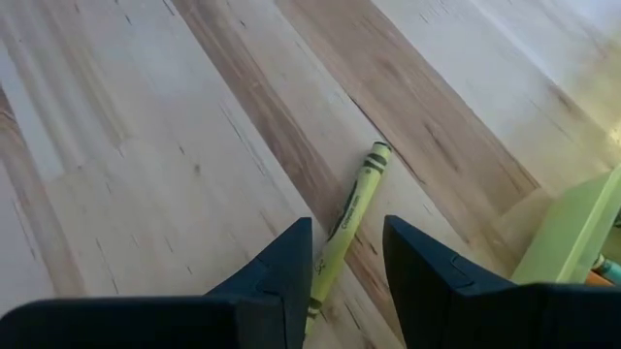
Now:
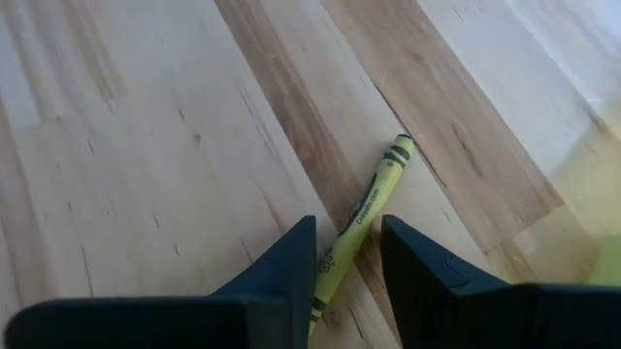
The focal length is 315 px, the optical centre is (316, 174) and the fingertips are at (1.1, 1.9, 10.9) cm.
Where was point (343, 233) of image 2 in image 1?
[330, 238]
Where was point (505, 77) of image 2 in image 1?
[472, 73]
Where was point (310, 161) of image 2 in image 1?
[298, 176]
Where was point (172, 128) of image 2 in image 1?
[174, 162]
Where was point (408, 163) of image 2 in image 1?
[386, 167]
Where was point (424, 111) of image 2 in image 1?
[397, 115]
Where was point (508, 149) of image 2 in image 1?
[482, 142]
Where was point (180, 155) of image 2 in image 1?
[187, 185]
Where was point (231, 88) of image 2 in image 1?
[223, 121]
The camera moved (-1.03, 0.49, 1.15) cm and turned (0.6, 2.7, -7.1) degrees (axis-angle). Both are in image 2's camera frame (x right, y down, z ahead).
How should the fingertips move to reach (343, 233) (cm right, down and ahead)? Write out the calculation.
Match in image 1: (330, 238)
Lens distortion: small
Corrected for the turn = (330, 238) rotated by (-0.6, -2.7, 7.1) degrees = (307, 242)
Shift in x = 307 − 343 = -36 px
Pixels from centre = 307 − 316 = -9 px
Depth = (focal length × move right − pixels from centre × move ahead) / shift = (315 × (-1.03) − (-9) × 1.15) / (-36) = (-324.45 − (-10.35)) / (-36) = -314.1 / (-36) = 8.7 cm
Right of the camera = (x − centre x) × depth / focal length = (343 − 316) × 8.7 / 315 = 0.7 cm
Down from the camera = (y − centre y) × depth / focal length = (233 − 174) × 8.7 / 315 = 1.6 cm
Offset = (right, down, depth) − fingertips = (0.7, 1.6, 8.7) − (1.1, 1.9, 10.9) = (-0.4, -0.3, -2.2) cm
Between the fingers? yes
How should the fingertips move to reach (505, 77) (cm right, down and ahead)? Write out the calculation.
Match in image 1: (472, 73)
Lens distortion: small
Corrected for the turn = (472, 73) rotated by (-0.6, -2.7, 7.1) degrees = (464, 97)
Shift in x = 464 − 505 = -41 px
Pixels from centre = 464 − 316 = 148 px
Depth = (focal length × move right − pixels from centre × move ahead) / shift = (315 × (-1.03) − 148 × 1.15) / (-41) = (-324.45 − 170.2) / (-41) = -494.65 / (-41) = 12.1 cm
Right of the camera = (x − centre x) × depth / focal length = (505 − 316) × 12.1 / 315 = 7.3 cm
Down from the camera = (y − centre y) × depth / focal length = (77 − 174) × 12.1 / 315 = -3.7 cm
Offset = (right, down, depth) − fingertips = (7.3, -3.7, 12.1) − (1.1, 1.9, 10.9) = (6.2, -5.6, 1.2) cm
Between the fingers? no
